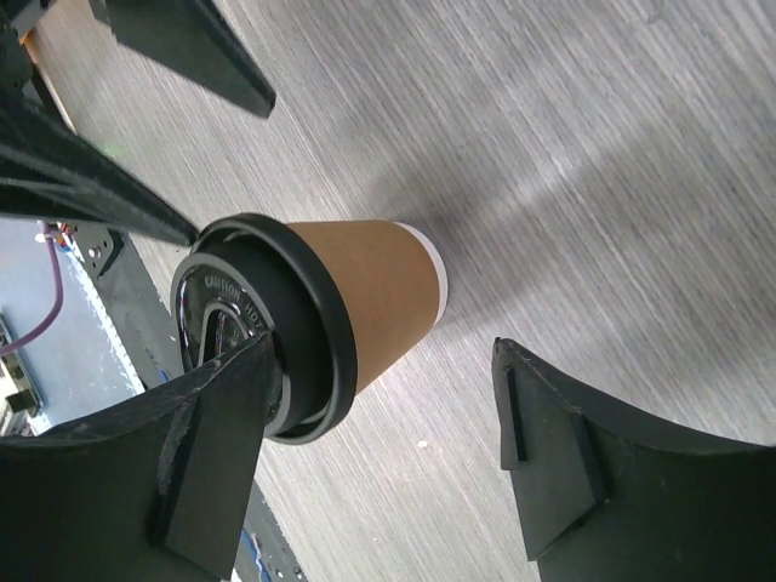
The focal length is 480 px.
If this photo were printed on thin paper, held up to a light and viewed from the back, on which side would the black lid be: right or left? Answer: right
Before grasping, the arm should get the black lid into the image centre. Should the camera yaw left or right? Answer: left
